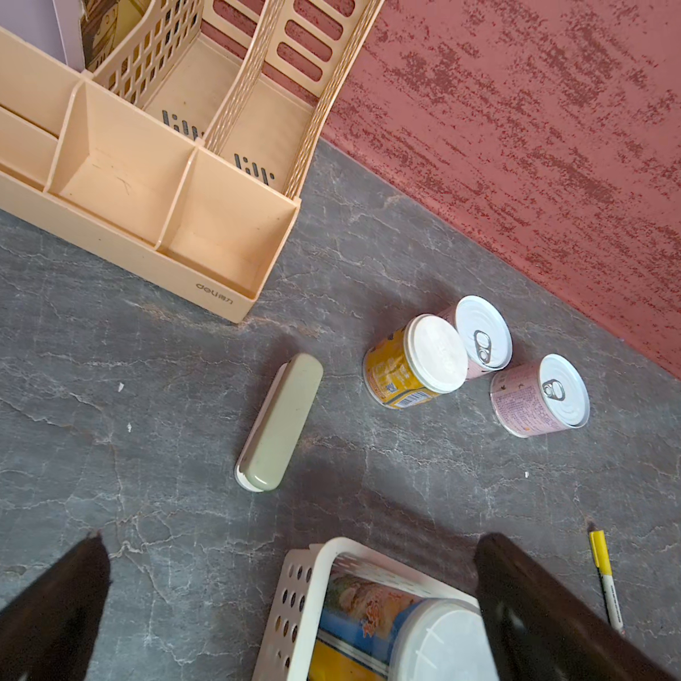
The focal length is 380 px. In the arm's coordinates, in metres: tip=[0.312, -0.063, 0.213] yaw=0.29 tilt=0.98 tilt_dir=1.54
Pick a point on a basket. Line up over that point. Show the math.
Basket: at (286, 622)
Where the gripper would land: (167, 538)
Error right in the picture ~ 0.073 m
Error up in the picture ~ -0.045 m
Picture right, in the arm's axes = (cos(yaw), sin(yaw)) = (cos(0.29), sin(0.29)) = (0.958, 0.286)
Picture up, in the arm's axes = (-sin(yaw), cos(yaw)) = (-0.286, 0.958)
Move = error right * picture right + error up * picture up = 0.073 * (0.958, 0.286) + (-0.045) * (-0.286, 0.958) = (0.083, -0.022) m
Target = tip + move = (0.312, -0.063) + (0.083, -0.022) = (0.395, -0.085) m
Length of the move = sqrt(0.083**2 + (-0.022)**2) = 0.086 m
Lined up to begin with (within 0.02 m)? 0.086 >= 0.02, so no
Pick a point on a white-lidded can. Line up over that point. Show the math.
White-lidded can: at (539, 393)
Where the gripper would land: (167, 538)
Error right in the picture ~ 0.346 m
Error up in the picture ~ 0.123 m
Picture right, in the arm's axes = (cos(yaw), sin(yaw)) = (cos(0.29), sin(0.29)) = (0.958, 0.286)
Picture up, in the arm's axes = (-sin(yaw), cos(yaw)) = (-0.286, 0.958)
Move = error right * picture right + error up * picture up = 0.346 * (0.958, 0.286) + 0.123 * (-0.286, 0.958) = (0.296, 0.217) m
Target = tip + move = (0.312, -0.063) + (0.296, 0.217) = (0.608, 0.154) m
Length of the move = sqrt(0.296**2 + 0.217**2) = 0.367 m
Lined up to begin with (within 0.02 m)? 0.367 >= 0.02, so no
